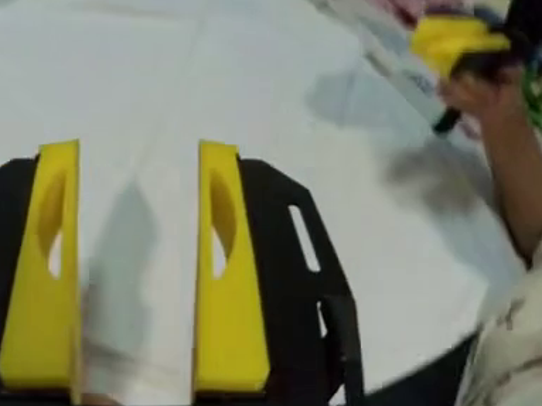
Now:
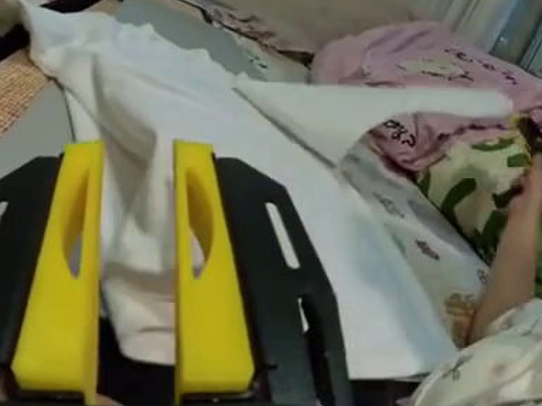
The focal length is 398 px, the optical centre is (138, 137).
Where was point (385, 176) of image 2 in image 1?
[408, 41]
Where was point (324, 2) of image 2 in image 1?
out of view
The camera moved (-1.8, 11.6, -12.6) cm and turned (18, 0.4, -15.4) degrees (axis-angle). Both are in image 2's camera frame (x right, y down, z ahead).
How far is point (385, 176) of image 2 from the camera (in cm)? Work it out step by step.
Match in image 1: (408, 41)
Lens distortion: too large to triangulate
Depth by eye ≈ 108.3 cm
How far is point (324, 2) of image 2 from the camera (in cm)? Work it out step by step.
Match in image 1: out of view, so can't triangulate
Depth by eye ≈ 288.4 cm
